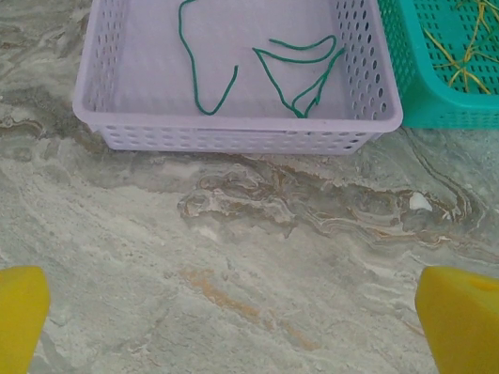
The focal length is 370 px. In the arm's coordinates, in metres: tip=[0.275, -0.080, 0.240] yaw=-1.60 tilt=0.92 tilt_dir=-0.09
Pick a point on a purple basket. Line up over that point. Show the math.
Purple basket: at (231, 134)
Spot straight below the gripper: (208, 320)
Offset right in the picture ≈ 0.013 m
Offset up in the picture ≈ 0.136 m
Picture right, in the arm's axes = (cos(yaw), sin(yaw)) = (cos(-1.60), sin(-1.60)) = (-0.029, -1.000)
Picture up, in the arm's axes = (-sin(yaw), cos(yaw)) = (1.000, -0.029)
Move = offset right × picture right + offset up × picture up = 0.013 × (-0.029, -1.000) + 0.136 × (1.000, -0.029) = (0.136, -0.017) m
Goal = tip + move = (0.275, -0.080) + (0.136, -0.017) = (0.411, -0.097) m
Distance to move = √(0.136² + (-0.017)²) = 0.137 m
Lined up before the move (within 0.02 m)? 0.137 ≥ 0.02, so no
